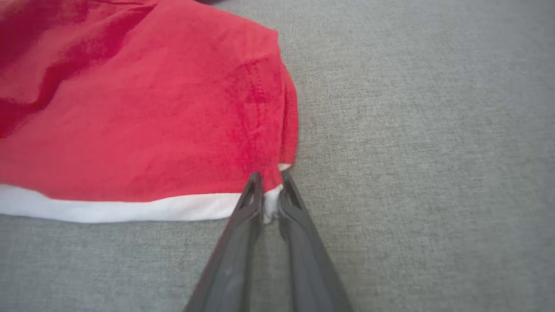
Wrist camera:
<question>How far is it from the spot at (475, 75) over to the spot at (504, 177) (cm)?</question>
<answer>6.7</answer>
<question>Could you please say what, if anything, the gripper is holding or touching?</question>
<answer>The gripper's tips are at the white-edged corner of the red cloth and appear to be touching it.</answer>
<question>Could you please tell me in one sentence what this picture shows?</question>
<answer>The picture shows a red piece of fabric with a white edge on a grey surface, with the dark tips of a gripper at its corner.</answer>
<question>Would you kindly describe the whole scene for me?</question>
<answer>A red cloth item with a white border lies on the left side of a plain grey, fabric-like surface. Two dark gripper fingers reach in from the bottom of the view towards the cloth's lower right corner. The right side of the surface is mostly empty.</answer>
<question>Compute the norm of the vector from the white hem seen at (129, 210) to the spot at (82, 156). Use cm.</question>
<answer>4.7</answer>
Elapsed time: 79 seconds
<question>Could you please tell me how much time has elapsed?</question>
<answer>79 seconds</answer>
